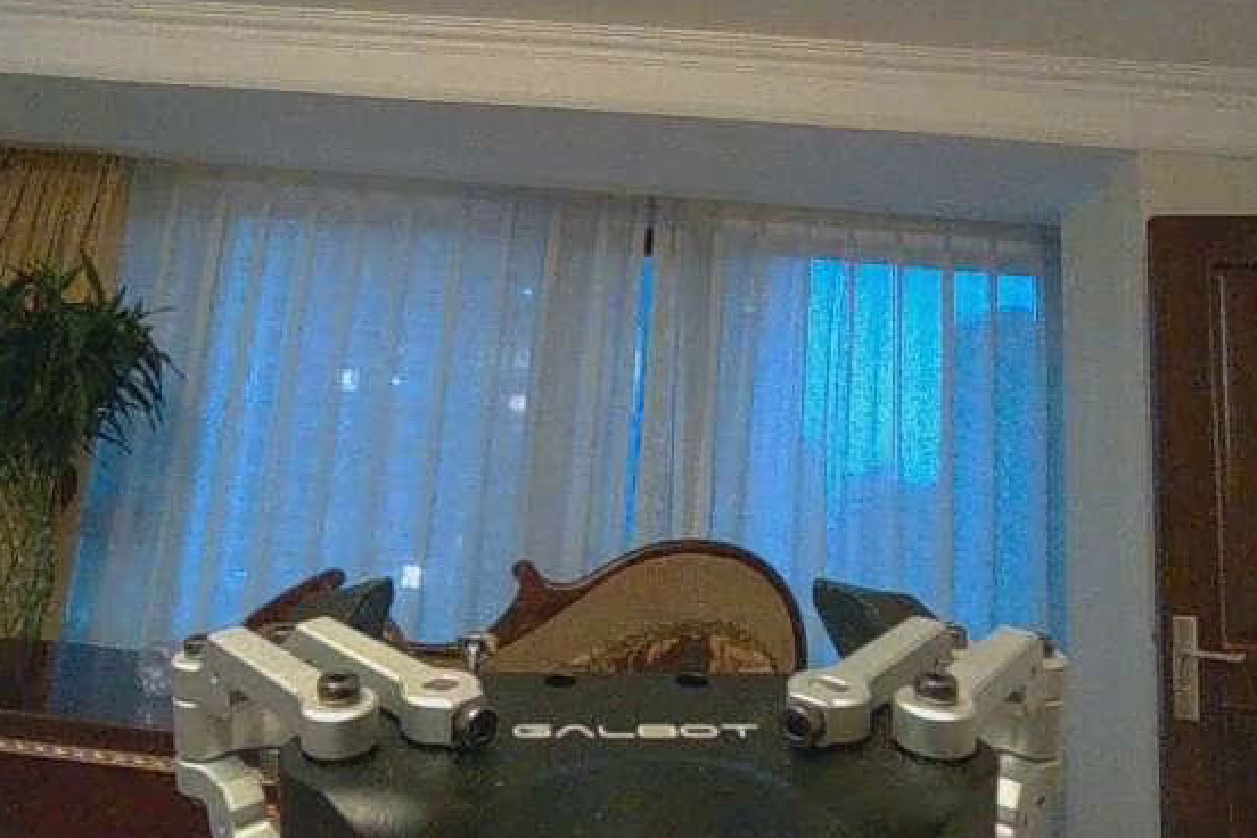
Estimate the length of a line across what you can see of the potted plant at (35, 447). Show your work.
True span ≈ 99.3 cm
Endpoints: (19, 269), (50, 602)
Apparent span = √((50 - 19)² + (602 - 269)²) = 334 px
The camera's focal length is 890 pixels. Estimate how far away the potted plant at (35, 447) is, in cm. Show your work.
Distance = focal length × true span / apparent span = 890 × 99.3 / 334 = 264.6 cm
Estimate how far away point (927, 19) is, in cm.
233.1
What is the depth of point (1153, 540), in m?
2.209
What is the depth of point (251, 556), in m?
3.284
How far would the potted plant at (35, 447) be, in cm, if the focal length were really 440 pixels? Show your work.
Distance = focal length × true span / apparent span = 440 × 99.3 / 334 = 130.8 cm
